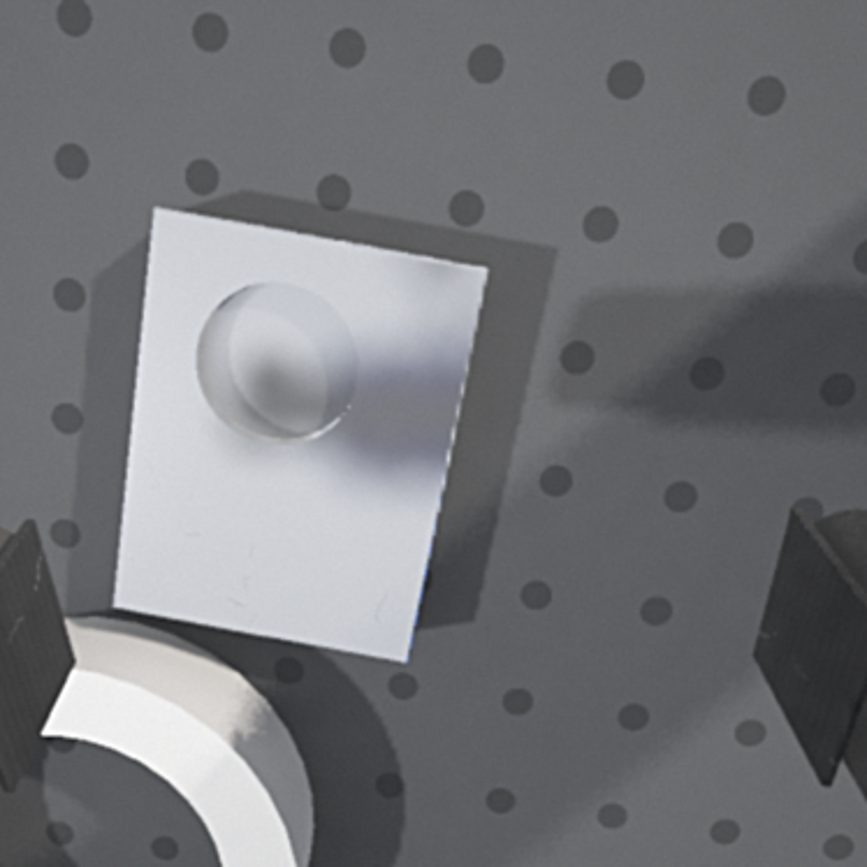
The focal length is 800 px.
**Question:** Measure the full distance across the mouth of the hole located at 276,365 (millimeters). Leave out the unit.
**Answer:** 33

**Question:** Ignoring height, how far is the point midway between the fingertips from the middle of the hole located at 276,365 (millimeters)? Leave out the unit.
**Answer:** 35

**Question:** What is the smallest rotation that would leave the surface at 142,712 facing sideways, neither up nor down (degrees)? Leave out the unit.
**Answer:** 90

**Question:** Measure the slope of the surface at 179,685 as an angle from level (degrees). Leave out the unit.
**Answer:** 90

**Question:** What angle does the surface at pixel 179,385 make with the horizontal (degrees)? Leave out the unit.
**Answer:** 0

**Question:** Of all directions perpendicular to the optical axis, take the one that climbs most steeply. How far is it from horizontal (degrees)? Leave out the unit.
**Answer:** 13

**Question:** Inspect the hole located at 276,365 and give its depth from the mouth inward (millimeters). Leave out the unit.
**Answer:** 6

